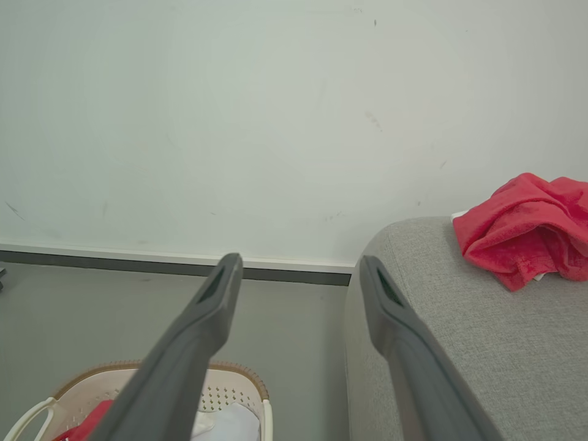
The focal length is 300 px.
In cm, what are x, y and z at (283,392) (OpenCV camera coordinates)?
(-2.1, 33.1, 54.6)

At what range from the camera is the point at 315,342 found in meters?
0.65

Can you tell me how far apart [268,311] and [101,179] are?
0.52m

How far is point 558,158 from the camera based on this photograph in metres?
0.61

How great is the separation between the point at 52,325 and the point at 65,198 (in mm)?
315

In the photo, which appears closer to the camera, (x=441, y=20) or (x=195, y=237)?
(x=441, y=20)

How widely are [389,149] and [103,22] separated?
1.974ft

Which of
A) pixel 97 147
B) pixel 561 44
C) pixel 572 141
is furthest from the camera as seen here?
pixel 97 147

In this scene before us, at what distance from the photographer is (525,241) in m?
0.28

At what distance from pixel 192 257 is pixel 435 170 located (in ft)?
2.10

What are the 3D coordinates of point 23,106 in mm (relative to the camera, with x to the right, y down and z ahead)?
(-595, -250, 666)

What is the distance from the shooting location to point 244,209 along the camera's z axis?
0.74m

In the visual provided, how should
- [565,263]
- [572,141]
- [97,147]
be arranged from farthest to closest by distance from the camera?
[97,147] → [572,141] → [565,263]

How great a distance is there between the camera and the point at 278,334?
670mm

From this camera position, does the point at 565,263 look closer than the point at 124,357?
Yes

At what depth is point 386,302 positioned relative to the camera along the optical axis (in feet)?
0.28

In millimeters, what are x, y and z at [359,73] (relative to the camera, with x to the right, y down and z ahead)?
(123, -276, 579)

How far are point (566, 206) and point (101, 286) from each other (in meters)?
0.97

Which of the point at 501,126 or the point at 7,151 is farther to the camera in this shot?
the point at 7,151

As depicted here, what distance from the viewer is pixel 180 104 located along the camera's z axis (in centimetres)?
63.7

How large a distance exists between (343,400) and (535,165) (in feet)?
2.07

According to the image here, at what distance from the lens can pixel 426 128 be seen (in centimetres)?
61.1

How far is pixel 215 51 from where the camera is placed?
0.59 meters
